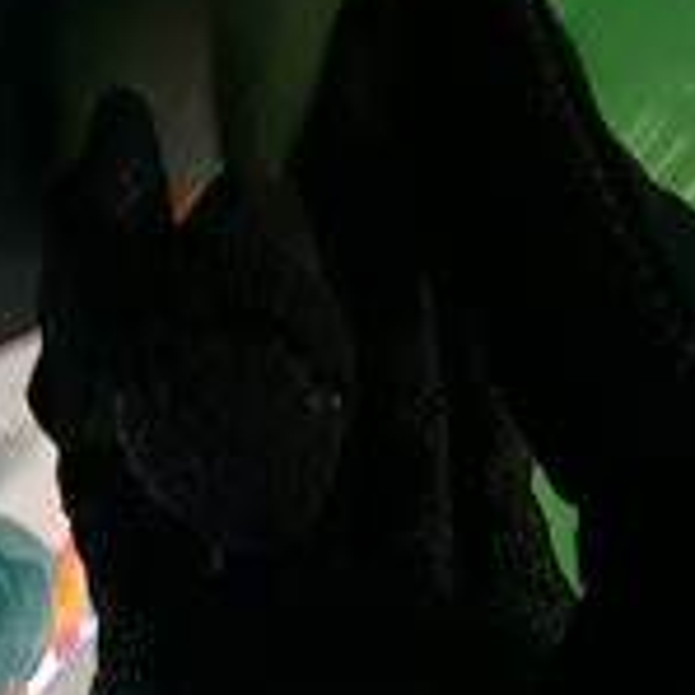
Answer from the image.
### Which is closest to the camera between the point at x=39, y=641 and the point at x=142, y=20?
the point at x=142, y=20

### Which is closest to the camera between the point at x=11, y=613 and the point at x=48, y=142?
the point at x=48, y=142

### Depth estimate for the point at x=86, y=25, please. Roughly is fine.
7 centimetres

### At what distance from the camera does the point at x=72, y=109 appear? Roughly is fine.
8 centimetres

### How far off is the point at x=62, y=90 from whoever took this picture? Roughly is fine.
8 centimetres

